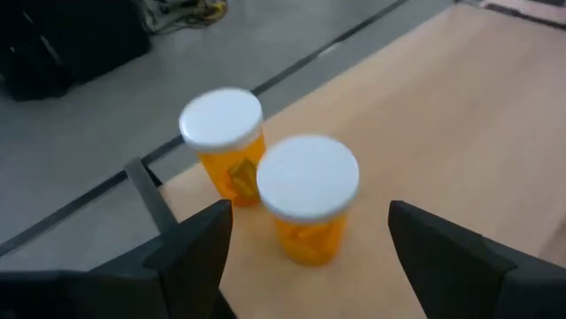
> In a mirror-image copy of this photo, is the white cap at column 307, row 168 to the left or right of the orange medicine bottle at column 221, row 115?
A. left
B. right
A
> Is the list [the white cap at column 307, row 168, the orange medicine bottle at column 221, row 115] already sorted by image x from largest to smallest, with x growing rightward?
A. yes
B. no
A
